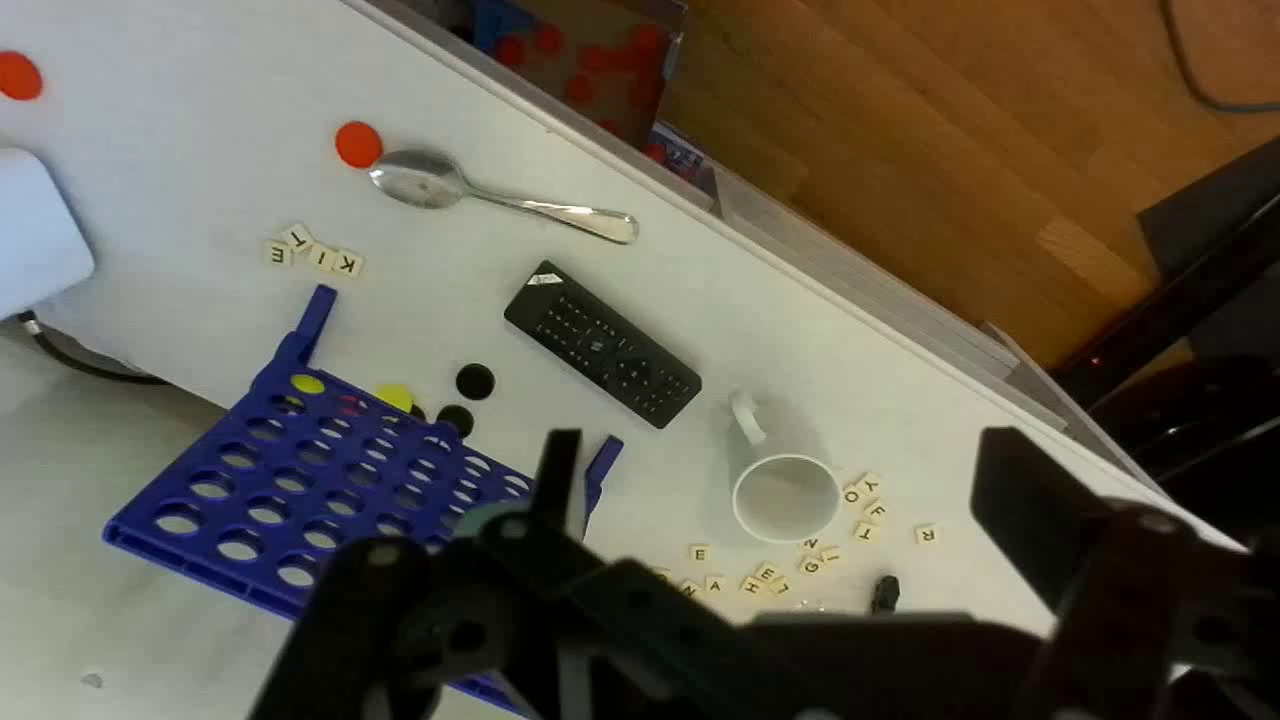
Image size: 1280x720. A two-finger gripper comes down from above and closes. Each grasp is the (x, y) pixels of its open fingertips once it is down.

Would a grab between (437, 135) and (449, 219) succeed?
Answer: Yes

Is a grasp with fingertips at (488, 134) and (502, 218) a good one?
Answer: No

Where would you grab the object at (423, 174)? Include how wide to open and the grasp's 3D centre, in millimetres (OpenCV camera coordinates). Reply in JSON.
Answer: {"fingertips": [[428, 134], [446, 218]], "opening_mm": 61, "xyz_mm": [-151, -137, 537]}

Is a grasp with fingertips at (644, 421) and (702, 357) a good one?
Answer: No

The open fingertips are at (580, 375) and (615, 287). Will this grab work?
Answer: Yes

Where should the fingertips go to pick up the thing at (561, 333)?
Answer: [[576, 380], [640, 301]]

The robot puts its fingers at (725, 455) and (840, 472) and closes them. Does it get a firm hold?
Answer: Yes

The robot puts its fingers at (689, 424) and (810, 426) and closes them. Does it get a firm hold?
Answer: No

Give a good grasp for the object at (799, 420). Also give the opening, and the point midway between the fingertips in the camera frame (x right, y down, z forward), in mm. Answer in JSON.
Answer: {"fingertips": [[722, 463], [840, 465]], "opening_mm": 90, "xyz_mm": [105, 77, 562]}

